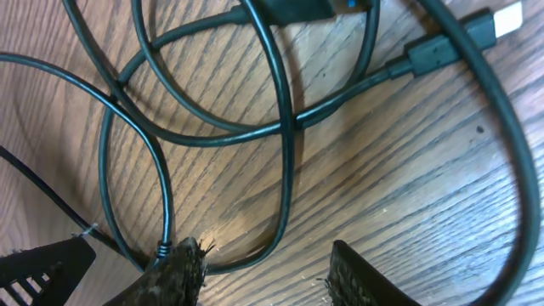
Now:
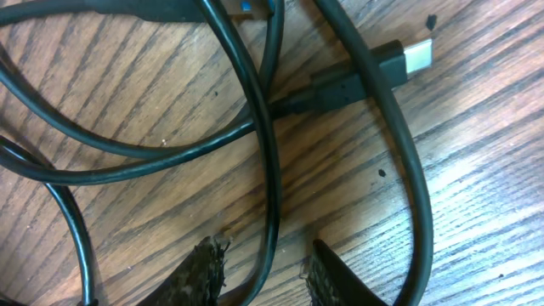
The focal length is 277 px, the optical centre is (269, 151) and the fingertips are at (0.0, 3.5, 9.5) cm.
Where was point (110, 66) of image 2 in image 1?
[239, 64]
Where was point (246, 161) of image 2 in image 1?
[349, 130]
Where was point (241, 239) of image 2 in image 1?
[345, 201]
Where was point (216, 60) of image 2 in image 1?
[324, 48]
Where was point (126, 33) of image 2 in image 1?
[252, 37]
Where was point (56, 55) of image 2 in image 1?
[199, 61]
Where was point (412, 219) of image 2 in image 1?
[514, 174]
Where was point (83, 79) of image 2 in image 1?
[218, 76]
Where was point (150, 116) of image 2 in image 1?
[269, 100]
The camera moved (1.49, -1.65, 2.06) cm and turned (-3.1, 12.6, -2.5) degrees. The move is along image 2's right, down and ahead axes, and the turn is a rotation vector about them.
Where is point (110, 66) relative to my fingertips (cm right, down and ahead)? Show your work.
In image 1: (239, 64)
Lens distortion: small
Without the rotation = (239, 64) rotated by (3.1, -12.6, 2.5) degrees = (178, 40)
Shift in x = 178 - 110 = 68 px
Pixels from centre = 178 - 269 = -91 px
Depth = (focal length × move right - pixels from centre × move ahead) / shift = (277 × 1.49 - (-91) × 2.06) / 68 = (412.73 - (-187.46)) / 68 = 600.19 / 68 = 8.8 cm
Right of the camera = (x - centre x) × depth / focal length = (110 - 269) × 8.8 / 277 = -5.1 cm
Down from the camera = (y - centre y) × depth / focal length = (66 - 151) × 8.8 / 277 = -2.7 cm
Offset = (right, down, depth) - fingertips = (-5.1, -2.7, 8.8) - (0.0, 3.5, 9.5) = (-5.1, -6.2, -0.7) cm
Between the fingers? no
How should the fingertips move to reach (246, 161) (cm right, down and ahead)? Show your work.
In image 1: (349, 130)
Lens distortion: small
Without the rotation = (349, 130) rotated by (3.1, -12.6, 2.5) degrees = (287, 118)
Shift in y = 118 - 161 = -43 px
Pixels from centre = 118 - 151 = -33 px
Depth = (focal length × move down - pixels from centre × move ahead) / shift = (277 × (-1.65) - (-33) × 2.06) / (-43) = (-457.05 - (-67.98)) / (-43) = -389.07 / (-43) = 9.0 cm
Right of the camera = (x - centre x) × depth / focal length = (246 - 269) × 9.0 / 277 = -0.7 cm
Down from the camera = (y - centre y) × depth / focal length = (161 - 151) × 9.0 / 277 = 0.3 cm
Offset = (right, down, depth) - fingertips = (-0.7, 0.3, 9.0) - (0.0, 3.5, 9.5) = (-0.7, -3.2, -0.5) cm
Between the fingers? no
